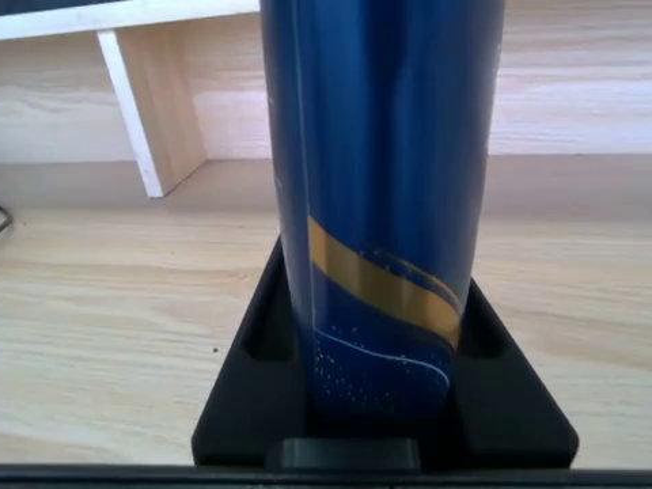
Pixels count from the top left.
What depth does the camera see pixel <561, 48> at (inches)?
~15.3 inches.
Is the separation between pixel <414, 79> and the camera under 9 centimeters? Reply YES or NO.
YES.
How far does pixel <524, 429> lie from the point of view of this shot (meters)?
~0.066 meters.
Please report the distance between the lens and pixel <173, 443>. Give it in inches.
~8.3 inches.
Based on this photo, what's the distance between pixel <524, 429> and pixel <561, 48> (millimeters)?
~420 millimeters.
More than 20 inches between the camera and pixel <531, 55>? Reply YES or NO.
NO.
